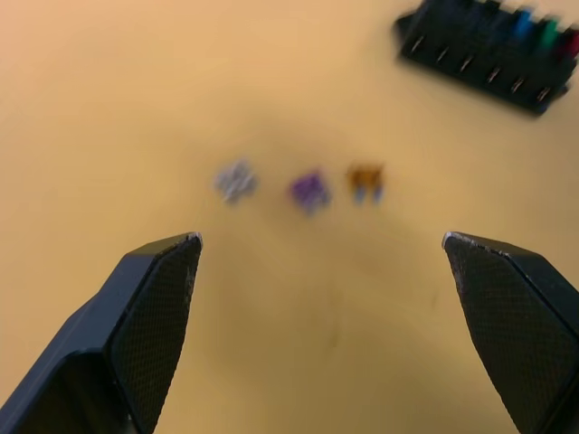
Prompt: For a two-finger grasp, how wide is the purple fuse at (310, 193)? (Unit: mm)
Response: 18 mm.

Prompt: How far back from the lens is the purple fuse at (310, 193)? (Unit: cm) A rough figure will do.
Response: 19 cm.

